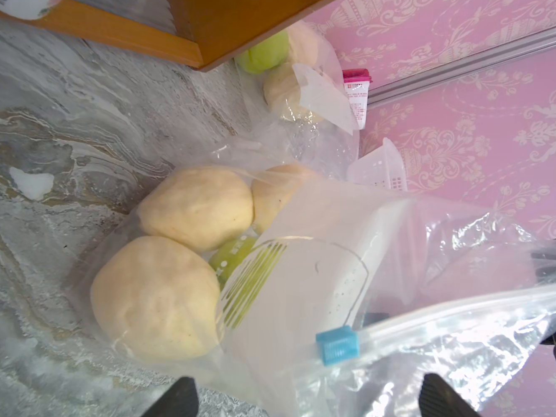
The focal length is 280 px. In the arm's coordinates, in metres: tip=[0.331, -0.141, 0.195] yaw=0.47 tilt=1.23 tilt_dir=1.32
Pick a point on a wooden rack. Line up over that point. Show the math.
Wooden rack: pixel (227, 16)
Spot straight below the gripper: (55, 359)
Offset right in the picture ≈ 0.038 m
Offset up in the picture ≈ 0.273 m
Picture right, in the arm's axes = (cos(yaw), sin(yaw)) = (cos(0.47), sin(0.47)) = (0.892, 0.453)
Picture up, in the arm's axes = (-sin(yaw), cos(yaw)) = (-0.453, 0.892)
Move = offset right × picture right + offset up × picture up = 0.038 × (0.892, 0.453) + 0.273 × (-0.453, 0.892) = (-0.090, 0.261) m
Goal = tip + move = (0.331, -0.141) + (-0.090, 0.261) = (0.241, 0.120) m
Length of the move = √((-0.090)² + 0.261²) = 0.276 m
Lined up to begin with (within 0.02 m)? 0.276 ≥ 0.02, so no
